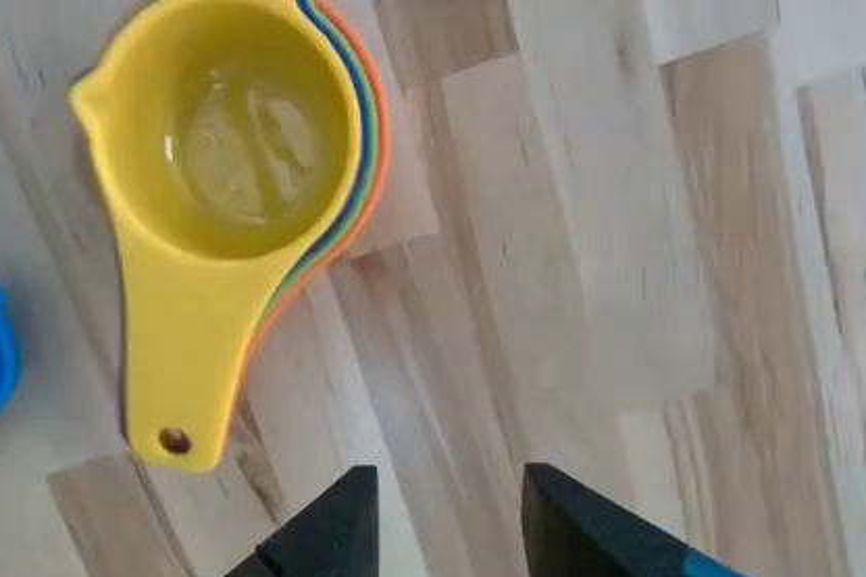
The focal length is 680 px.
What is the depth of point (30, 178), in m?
0.242
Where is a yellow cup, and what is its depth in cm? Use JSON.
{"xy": [217, 96], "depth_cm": 20.8}
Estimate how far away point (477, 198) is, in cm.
24.3
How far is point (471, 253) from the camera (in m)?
0.247
